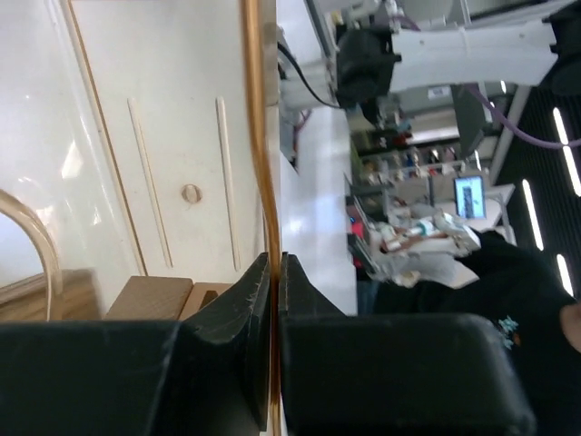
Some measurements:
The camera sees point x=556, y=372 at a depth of 36.7 inches.
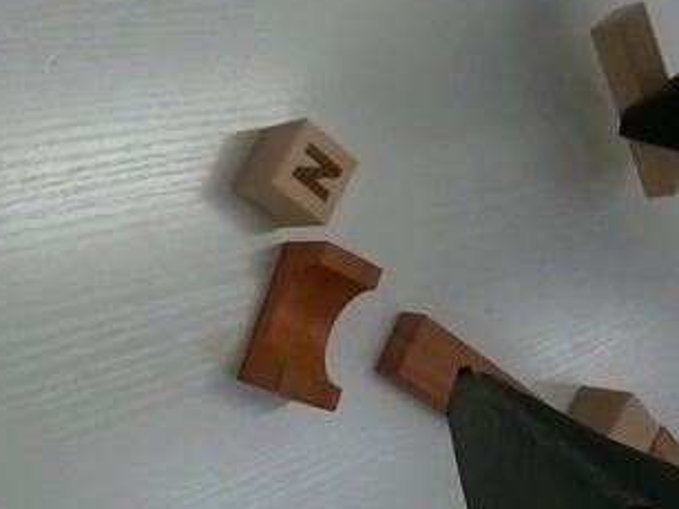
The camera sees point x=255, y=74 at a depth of 13.6 inches.
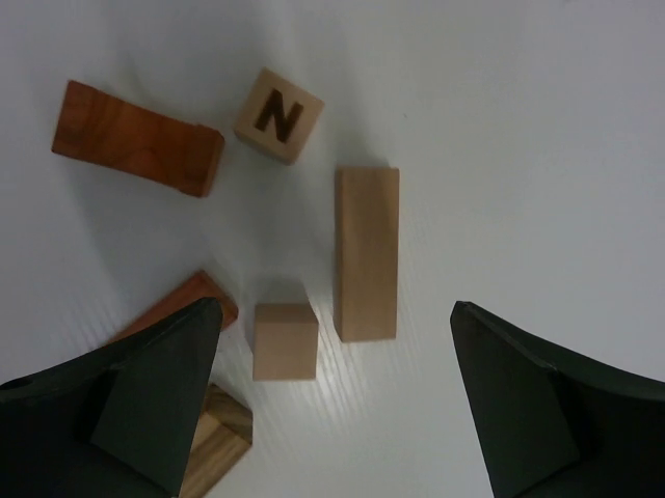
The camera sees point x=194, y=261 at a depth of 8.0 inches.
